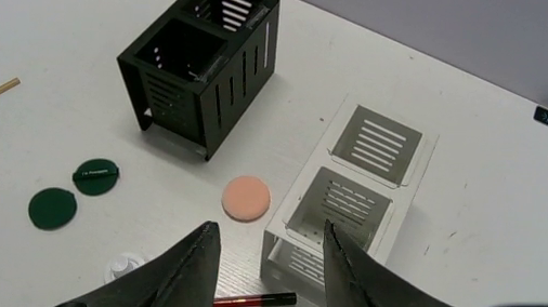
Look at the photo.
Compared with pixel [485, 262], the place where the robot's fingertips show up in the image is higher.
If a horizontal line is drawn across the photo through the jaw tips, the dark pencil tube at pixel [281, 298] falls below it.
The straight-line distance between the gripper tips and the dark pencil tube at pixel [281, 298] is 33.0 centimeters.
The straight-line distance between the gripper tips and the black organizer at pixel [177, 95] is 36.9 centimeters.
